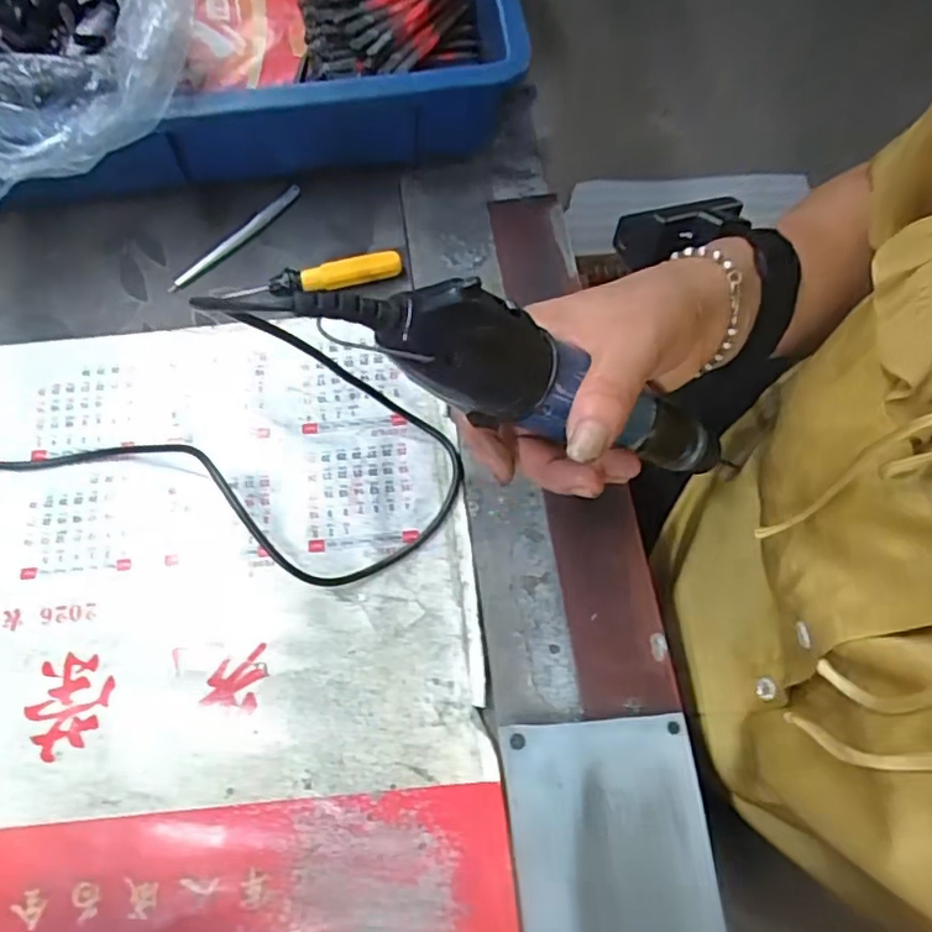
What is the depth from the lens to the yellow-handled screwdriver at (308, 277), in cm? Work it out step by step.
Opposite edges: (230, 293), (404, 264)
Physical size parallel to the image plane ≈ 11.1 cm
Size in pixels = sqrt((404 - 230)^2 + (293 - 264)^2) = 176 px
Focal length ≈ 690 px
Distance = focal length * physical size / size in pixels = 690 * 11.1 / 176 = 43.5 cm
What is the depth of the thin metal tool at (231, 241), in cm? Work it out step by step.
Opposite edges: (173, 291), (300, 189)
Physical size parallel to the image plane ≈ 10.6 cm
Size in pixels = sqrt((300 - 173)^2 + (291 - 189)^2) = 163 px
Distance = focal length * physical size / size in pixels = 690 * 10.6 / 163 = 44.9 cm
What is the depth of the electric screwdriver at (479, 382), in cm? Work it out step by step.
Opposite edges: (286, 301), (717, 463)
Physical size parallel to the image plane ≈ 18.9 cm
Size in pixels = sqrt((717 - 286)^2 + (463 - 301)^2) = 460 px
Distance = focal length * physical size / size in pixels = 690 * 18.9 / 460 = 28.3 cm
